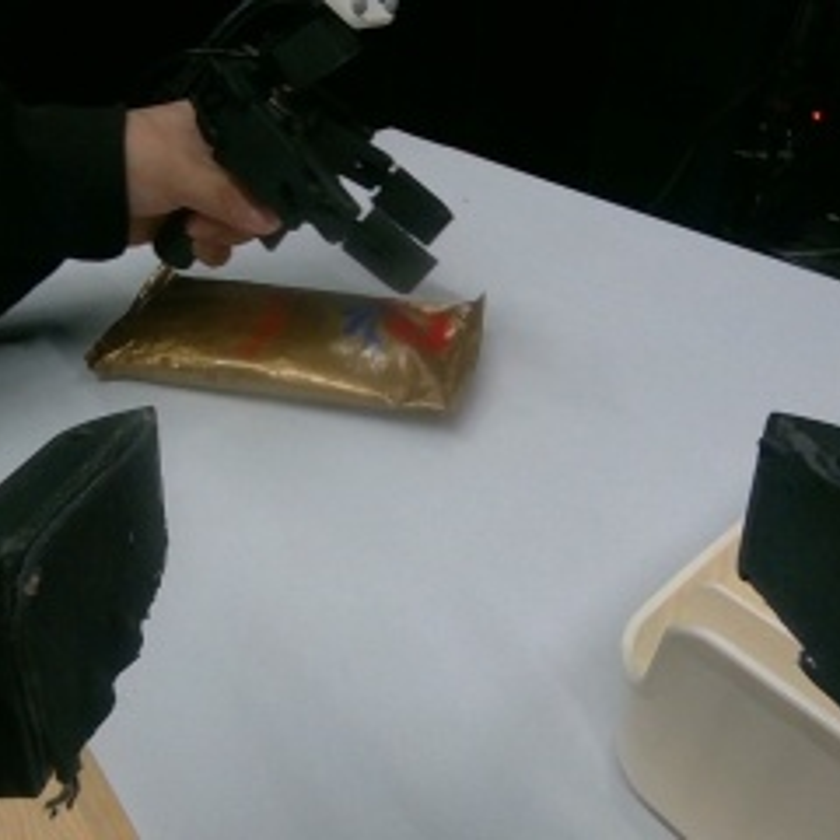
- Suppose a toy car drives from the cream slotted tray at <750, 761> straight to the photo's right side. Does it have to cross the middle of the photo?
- No
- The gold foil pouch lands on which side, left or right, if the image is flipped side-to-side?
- Right
